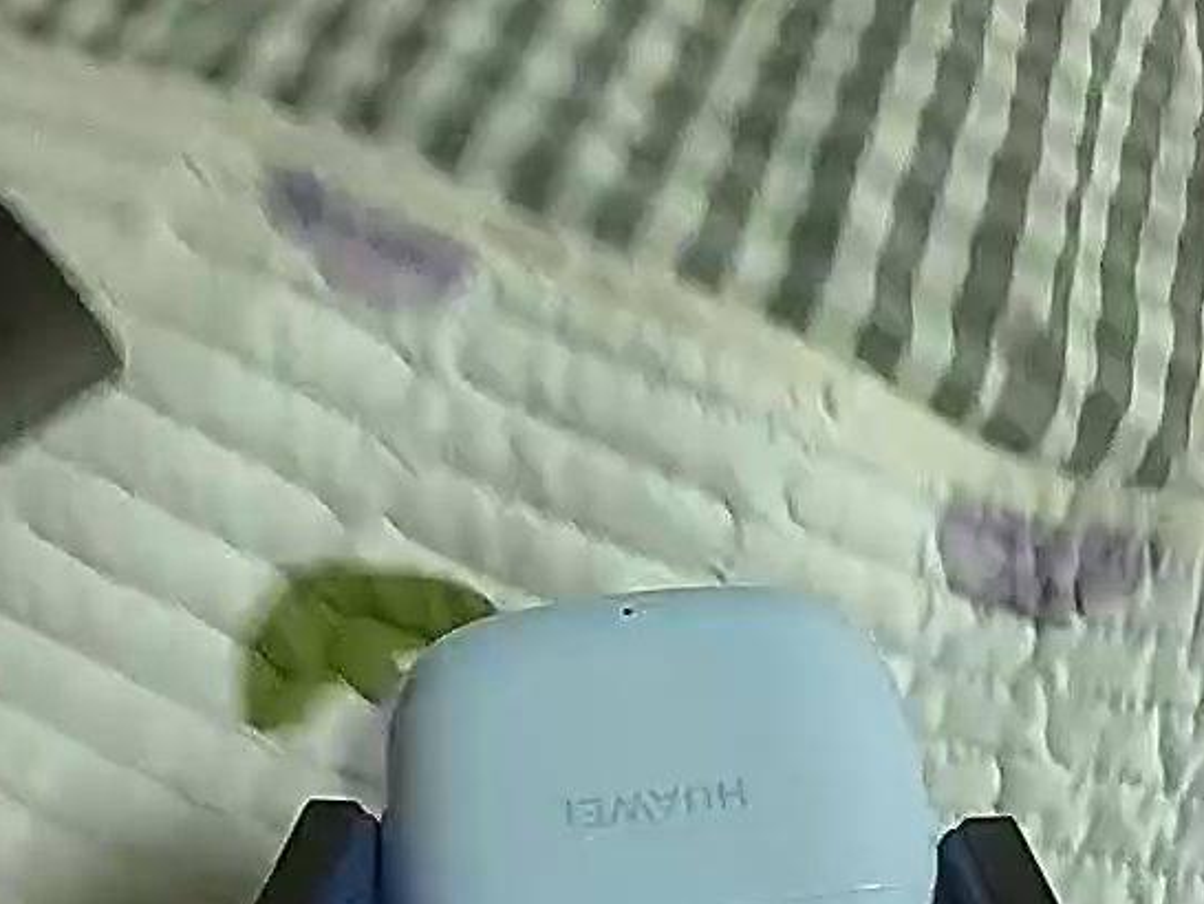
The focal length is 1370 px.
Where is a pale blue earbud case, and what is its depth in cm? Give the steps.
Pixel: (658, 832)
Endpoints: (385, 887), (933, 822)
Apparent size = sqrt((933 - 385)**2 + (887 - 822)**2) = 552 px
Physical size ~ 4.5 cm
Distance from the camera = focal length * physical size / apparent size = 1370 * 4.5 / 552 = 11.2 cm
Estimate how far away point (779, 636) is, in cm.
11.7
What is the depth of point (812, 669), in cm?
11.5
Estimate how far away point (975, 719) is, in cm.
24.5
